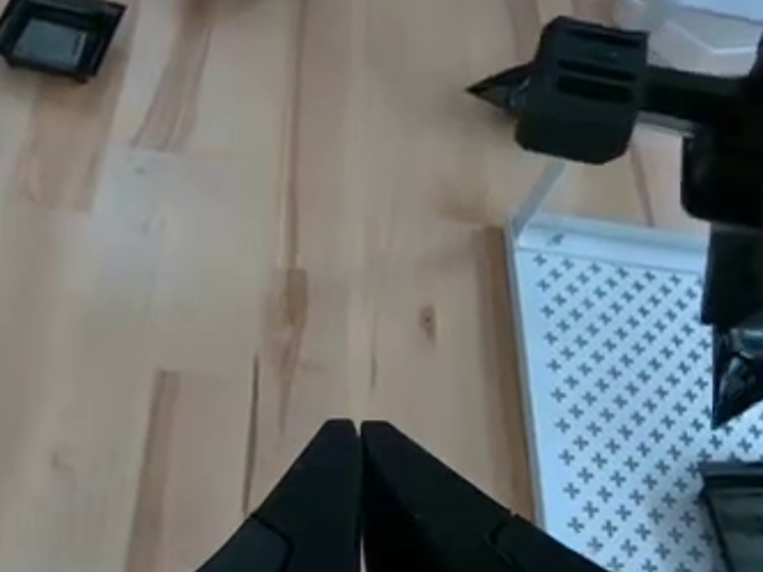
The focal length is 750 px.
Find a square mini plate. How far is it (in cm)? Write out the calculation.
Location: (56, 28)
Edges: (1, 18), (108, 45)
Size in the image = √((108 − 1)² + (45 − 18)²) = 110 px
Physical size ≈ 6.0 cm
Depth = focal length × physical size ÷ size in the image = 750 × 6.0 ÷ 110 = 40.9 cm
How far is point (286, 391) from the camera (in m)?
0.34
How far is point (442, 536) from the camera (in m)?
0.07
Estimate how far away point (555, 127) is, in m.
0.23
